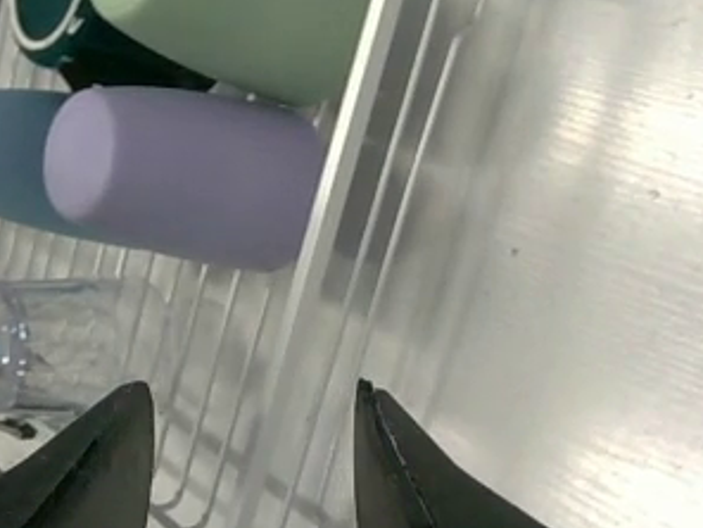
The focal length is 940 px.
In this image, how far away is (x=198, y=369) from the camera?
53.6cm

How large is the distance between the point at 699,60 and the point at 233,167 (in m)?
0.184

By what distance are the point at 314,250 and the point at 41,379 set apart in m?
0.167

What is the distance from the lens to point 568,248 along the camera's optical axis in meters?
0.393

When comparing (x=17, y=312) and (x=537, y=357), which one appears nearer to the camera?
(x=537, y=357)

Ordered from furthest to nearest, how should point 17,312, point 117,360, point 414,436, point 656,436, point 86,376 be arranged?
point 117,360 → point 86,376 → point 17,312 → point 656,436 → point 414,436

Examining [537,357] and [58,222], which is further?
[58,222]

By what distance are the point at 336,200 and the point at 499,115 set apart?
0.101 m

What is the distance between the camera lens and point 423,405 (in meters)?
0.434

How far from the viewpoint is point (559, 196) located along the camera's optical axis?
0.398 metres

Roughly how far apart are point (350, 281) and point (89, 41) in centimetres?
16.6

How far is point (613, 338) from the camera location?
1.240ft

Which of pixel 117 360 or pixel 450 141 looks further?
pixel 117 360

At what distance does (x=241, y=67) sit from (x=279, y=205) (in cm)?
5.9

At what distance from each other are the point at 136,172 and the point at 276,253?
84 mm

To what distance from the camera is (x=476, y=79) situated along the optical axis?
1.406 ft

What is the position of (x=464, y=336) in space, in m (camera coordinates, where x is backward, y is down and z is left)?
(-0.423, 0.033, -0.050)

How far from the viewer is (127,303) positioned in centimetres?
51.4

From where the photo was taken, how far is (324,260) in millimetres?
365

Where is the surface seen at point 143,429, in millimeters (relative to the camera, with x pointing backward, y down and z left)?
(-139, 25, 32)

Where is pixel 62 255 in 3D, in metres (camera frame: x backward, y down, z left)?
(-0.632, -0.006, 0.199)

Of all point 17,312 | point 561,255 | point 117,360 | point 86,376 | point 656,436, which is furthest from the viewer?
point 117,360

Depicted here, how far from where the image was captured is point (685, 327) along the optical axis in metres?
0.361
